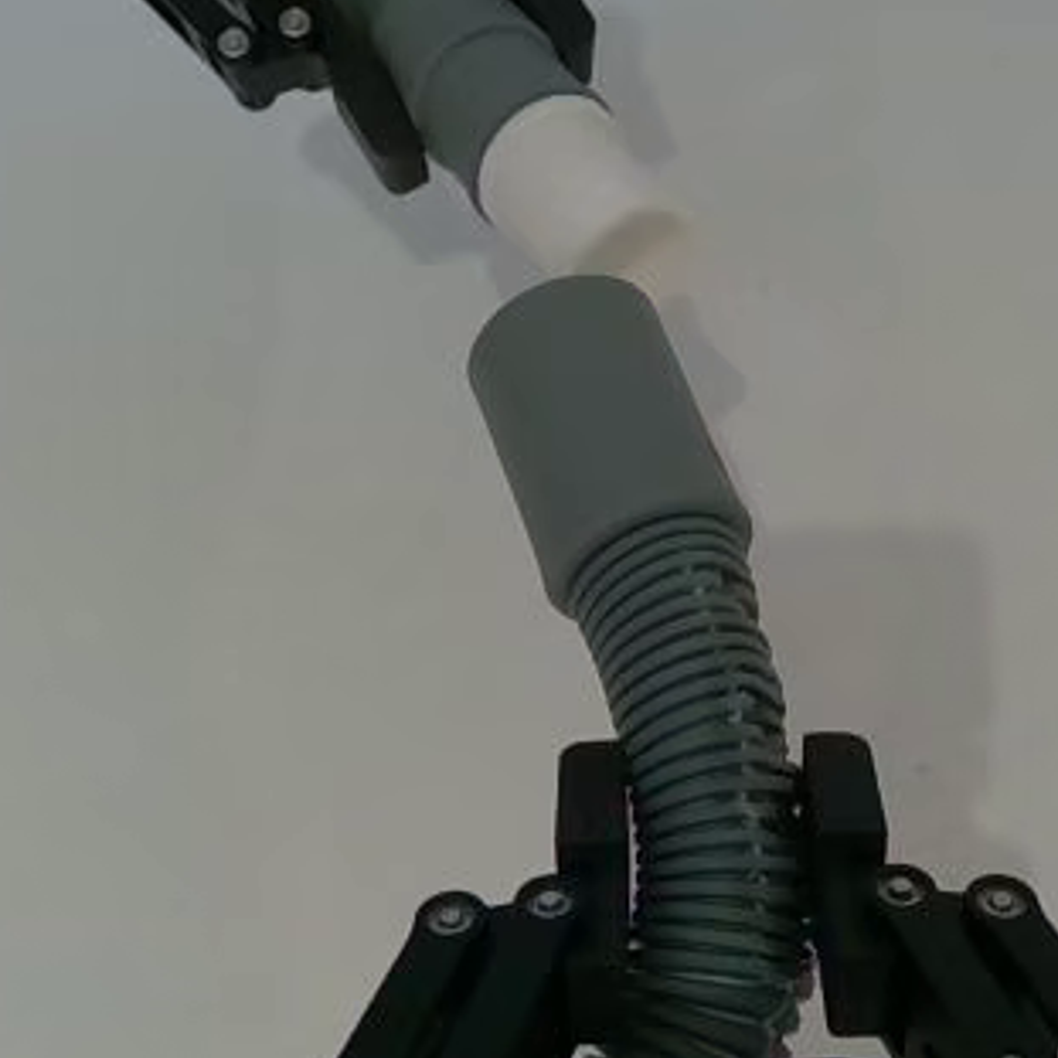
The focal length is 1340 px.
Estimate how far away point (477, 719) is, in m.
0.300
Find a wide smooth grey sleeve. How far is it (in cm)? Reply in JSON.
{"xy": [586, 443], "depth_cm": 17.8}
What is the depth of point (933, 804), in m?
0.293
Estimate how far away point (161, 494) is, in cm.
32.5
